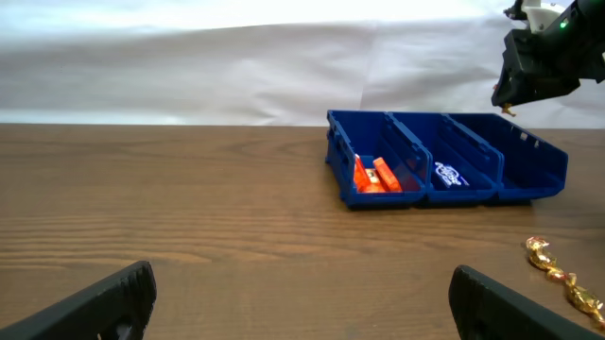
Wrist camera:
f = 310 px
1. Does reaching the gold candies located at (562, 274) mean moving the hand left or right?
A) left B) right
B
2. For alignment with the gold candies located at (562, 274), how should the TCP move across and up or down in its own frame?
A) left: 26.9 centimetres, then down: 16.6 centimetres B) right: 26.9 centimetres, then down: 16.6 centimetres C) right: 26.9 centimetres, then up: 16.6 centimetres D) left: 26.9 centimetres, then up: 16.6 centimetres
B
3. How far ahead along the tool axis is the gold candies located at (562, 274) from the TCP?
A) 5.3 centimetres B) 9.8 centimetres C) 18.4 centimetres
C
